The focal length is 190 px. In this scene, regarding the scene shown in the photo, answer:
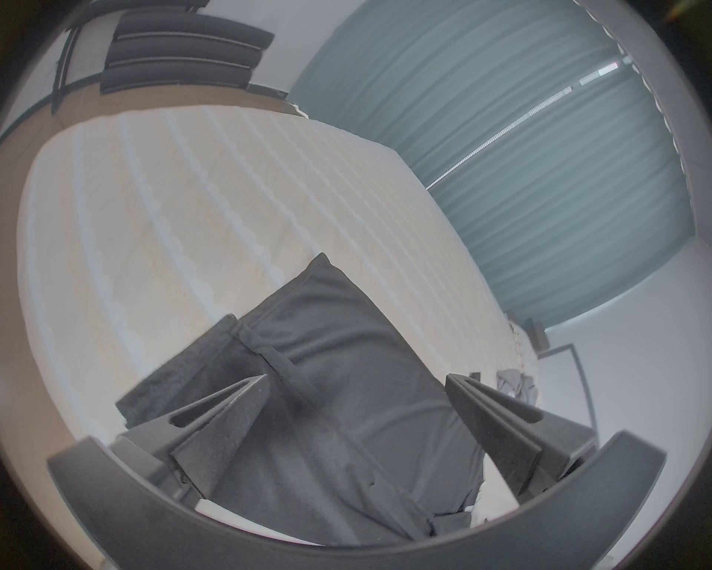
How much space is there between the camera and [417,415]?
25.1 centimetres

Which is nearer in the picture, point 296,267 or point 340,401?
point 340,401

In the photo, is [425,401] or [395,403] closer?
[395,403]

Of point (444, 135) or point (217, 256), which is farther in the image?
point (444, 135)

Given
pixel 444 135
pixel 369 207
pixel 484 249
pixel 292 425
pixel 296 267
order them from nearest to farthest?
1. pixel 292 425
2. pixel 296 267
3. pixel 369 207
4. pixel 444 135
5. pixel 484 249

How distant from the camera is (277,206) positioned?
0.253m

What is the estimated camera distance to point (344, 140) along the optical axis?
22.01 inches

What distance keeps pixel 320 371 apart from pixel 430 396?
0.213 metres

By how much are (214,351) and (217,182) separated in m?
0.210

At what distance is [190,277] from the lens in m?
0.146

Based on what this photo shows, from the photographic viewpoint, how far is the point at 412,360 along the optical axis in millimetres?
297

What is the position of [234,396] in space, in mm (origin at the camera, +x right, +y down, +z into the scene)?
(-51, 47, 66)

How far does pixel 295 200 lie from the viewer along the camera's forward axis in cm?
28.2

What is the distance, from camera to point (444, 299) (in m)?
0.501

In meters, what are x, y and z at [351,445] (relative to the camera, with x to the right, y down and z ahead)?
(-0.004, 0.175, 0.174)

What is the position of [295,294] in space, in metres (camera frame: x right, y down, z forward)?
(-0.067, 0.011, 0.213)

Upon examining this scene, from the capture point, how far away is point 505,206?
113.0cm

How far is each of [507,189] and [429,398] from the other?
1525mm

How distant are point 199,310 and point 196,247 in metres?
0.067

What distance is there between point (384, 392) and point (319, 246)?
0.220m

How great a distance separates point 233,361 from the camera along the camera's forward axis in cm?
14.4

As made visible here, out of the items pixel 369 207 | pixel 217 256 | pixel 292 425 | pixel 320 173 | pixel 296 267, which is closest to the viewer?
pixel 292 425

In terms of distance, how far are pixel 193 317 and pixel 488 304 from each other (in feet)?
3.843
